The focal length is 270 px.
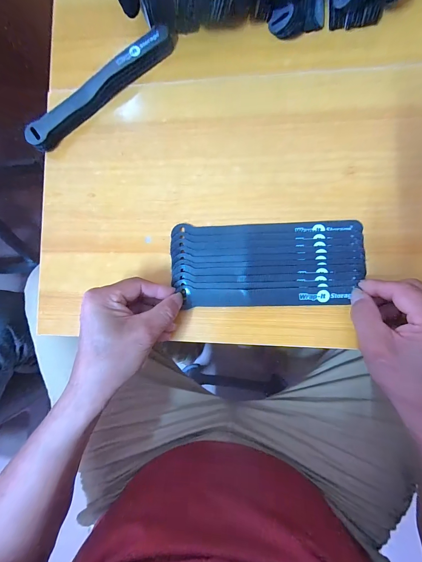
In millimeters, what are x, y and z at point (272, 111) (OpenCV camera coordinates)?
(67, -186, 296)

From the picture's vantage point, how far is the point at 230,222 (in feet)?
0.994

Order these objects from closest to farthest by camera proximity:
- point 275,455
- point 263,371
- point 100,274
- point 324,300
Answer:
1. point 324,300
2. point 100,274
3. point 275,455
4. point 263,371

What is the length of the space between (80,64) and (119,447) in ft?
1.689

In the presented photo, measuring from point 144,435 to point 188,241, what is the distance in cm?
27.6

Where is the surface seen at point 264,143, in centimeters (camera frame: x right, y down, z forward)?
(5.9, -15.2, 29.6)

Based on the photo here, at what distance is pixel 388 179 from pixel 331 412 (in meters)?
0.299

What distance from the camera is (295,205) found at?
0.954 feet

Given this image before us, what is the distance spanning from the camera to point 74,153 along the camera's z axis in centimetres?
32.9

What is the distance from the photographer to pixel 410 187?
28.1cm

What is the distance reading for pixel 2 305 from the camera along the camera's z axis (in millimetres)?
435

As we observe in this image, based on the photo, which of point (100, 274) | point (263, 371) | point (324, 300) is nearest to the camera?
point (324, 300)

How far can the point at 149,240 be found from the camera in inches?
12.16

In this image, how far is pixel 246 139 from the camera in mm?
300

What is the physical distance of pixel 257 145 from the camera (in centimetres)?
29.8

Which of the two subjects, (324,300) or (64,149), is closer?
(324,300)

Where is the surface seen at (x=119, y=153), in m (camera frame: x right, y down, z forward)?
(-0.109, -0.152, 0.320)

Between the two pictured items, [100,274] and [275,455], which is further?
[275,455]

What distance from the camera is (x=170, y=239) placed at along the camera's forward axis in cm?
30.2

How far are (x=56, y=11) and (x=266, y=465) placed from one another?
0.638 metres

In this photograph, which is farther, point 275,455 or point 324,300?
point 275,455

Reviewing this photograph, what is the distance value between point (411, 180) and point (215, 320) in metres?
0.253

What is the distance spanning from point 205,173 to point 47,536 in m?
0.384
